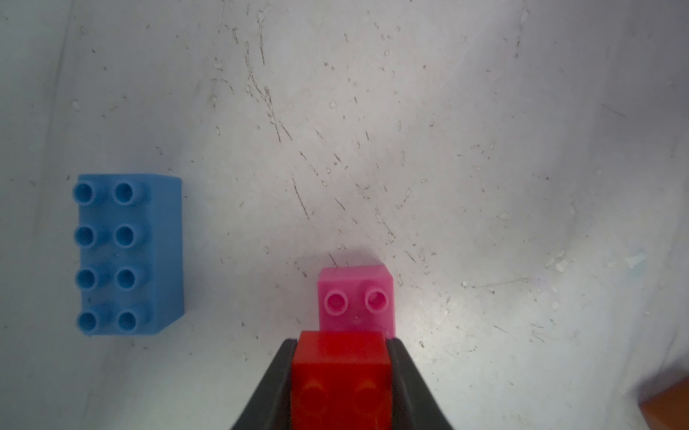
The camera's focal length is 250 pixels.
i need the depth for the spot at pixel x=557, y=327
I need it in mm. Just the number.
124

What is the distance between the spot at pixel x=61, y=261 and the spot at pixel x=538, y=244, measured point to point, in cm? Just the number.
23.3

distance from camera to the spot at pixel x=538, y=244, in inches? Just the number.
4.8

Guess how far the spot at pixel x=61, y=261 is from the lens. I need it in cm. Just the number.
12.5

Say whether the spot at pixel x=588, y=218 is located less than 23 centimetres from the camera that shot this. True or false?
True.

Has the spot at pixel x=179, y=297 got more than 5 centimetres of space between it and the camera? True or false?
True.

